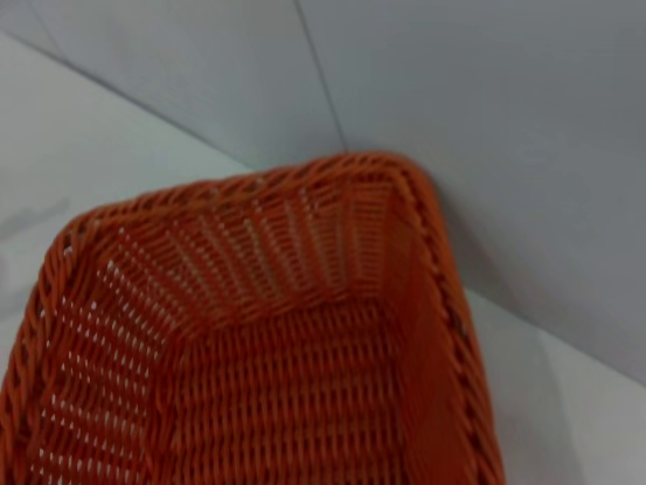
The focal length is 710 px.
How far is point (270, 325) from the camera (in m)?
0.46
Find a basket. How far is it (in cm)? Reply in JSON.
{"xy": [265, 327], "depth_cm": 45.6}
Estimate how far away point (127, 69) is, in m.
0.59
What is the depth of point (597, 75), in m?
0.24
